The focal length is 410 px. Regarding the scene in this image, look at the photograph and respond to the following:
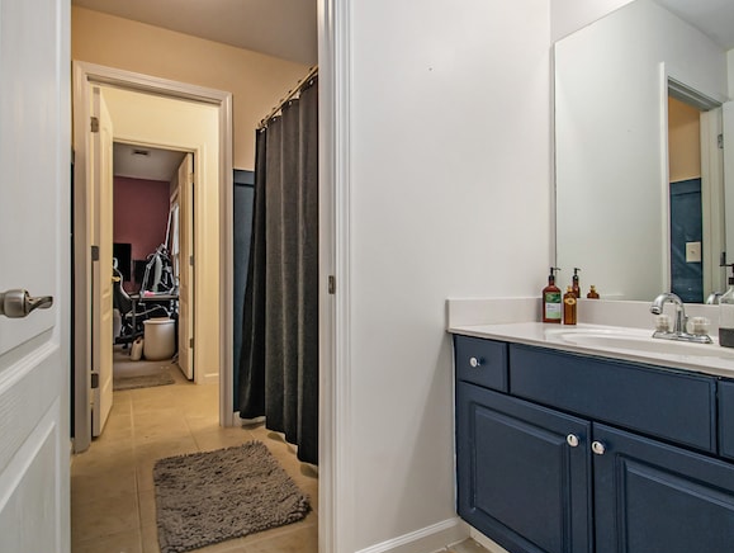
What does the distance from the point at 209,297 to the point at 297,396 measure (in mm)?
1954

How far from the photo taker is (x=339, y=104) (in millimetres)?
1321

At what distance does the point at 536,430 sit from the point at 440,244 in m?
0.70

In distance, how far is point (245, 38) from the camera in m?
2.82

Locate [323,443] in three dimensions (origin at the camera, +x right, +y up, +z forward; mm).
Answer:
(-143, -557, 1358)

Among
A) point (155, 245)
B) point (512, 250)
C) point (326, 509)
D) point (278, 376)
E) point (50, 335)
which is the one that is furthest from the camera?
point (155, 245)

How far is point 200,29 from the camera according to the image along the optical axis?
271 cm

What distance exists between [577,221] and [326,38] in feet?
4.16

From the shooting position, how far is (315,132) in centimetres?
194

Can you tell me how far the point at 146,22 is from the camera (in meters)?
2.62

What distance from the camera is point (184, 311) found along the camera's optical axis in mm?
4170

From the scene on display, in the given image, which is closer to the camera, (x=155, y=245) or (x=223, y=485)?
(x=223, y=485)

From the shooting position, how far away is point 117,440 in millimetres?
2469

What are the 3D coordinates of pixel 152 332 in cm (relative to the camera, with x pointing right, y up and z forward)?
(-251, -67, 479)

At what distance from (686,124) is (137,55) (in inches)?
116

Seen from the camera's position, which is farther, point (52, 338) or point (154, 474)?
point (154, 474)

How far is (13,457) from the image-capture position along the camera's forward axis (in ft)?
1.85

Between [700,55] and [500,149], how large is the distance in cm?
73

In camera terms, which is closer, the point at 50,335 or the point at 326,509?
the point at 50,335

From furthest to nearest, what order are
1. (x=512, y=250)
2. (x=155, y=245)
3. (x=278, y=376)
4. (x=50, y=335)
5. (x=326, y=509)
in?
(x=155, y=245) → (x=278, y=376) → (x=512, y=250) → (x=326, y=509) → (x=50, y=335)

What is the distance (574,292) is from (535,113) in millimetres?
801

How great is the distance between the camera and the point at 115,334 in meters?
5.42

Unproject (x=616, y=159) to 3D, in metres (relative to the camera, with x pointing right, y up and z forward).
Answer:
(1.03, 0.48, 1.72)
